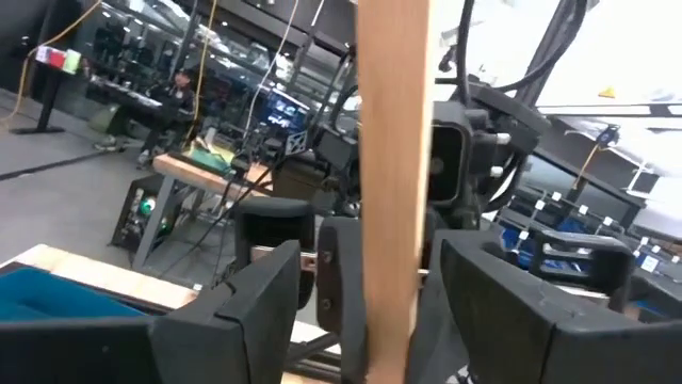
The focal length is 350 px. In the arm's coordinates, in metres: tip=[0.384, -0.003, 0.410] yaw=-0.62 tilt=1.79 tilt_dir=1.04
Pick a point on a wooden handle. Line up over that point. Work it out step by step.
Wooden handle: pixel (394, 268)
Going straight down, the gripper lands at: (360, 288)
Error right in the image ≈ 0.006 m
Error up in the image ≈ -0.008 m (measured parallel to the ground, though from here the point appears above the landing spot)
Image right, in the arm's axes = (cos(yaw), sin(yaw)) = (cos(-0.62), sin(-0.62)) = (0.814, -0.581)
Image up, in the arm's axes = (-sin(yaw), cos(yaw)) = (0.581, 0.814)
Move = error right * image right + error up * image up = 0.006 * (0.814, -0.581) + (-0.008) * (0.581, 0.814) = (0.000, -0.010) m
Goal = tip + move = (0.384, -0.003) + (0.000, -0.010) = (0.384, -0.013) m
Length of the move = sqrt(0.000^2 + (-0.010)^2) = 0.010 m
Lined up to begin with (within 0.02 m)? 0.010 < 0.02, so yes
